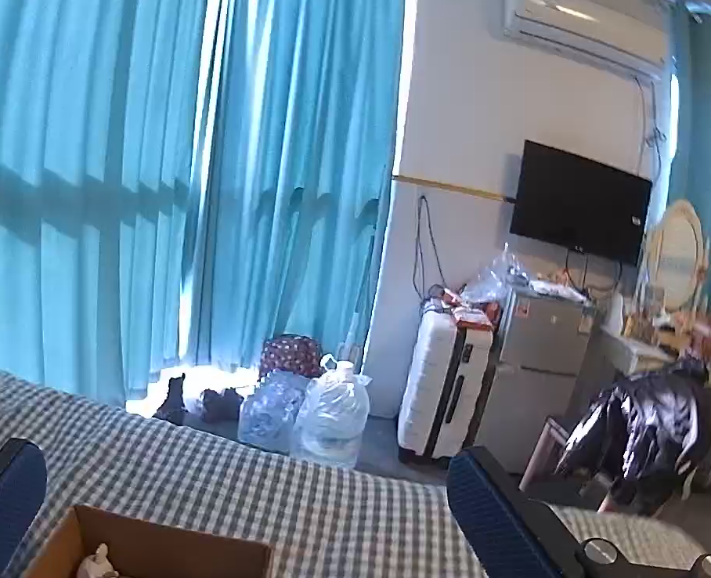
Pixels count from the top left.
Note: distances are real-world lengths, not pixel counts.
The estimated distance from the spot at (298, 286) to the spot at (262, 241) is 0.29 m.
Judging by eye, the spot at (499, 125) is 2.14 m from the camera.
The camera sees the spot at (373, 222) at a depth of 2.36 m.
